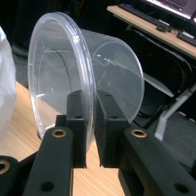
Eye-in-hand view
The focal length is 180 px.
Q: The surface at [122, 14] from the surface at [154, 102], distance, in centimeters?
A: 64.0 cm
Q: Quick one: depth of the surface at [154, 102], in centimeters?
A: 115.9 cm
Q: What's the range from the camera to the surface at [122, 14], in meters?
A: 1.262 m
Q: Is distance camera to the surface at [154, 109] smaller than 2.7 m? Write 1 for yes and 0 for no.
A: 1
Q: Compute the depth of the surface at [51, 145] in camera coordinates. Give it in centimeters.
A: 6.3 cm
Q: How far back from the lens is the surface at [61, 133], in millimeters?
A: 73 mm
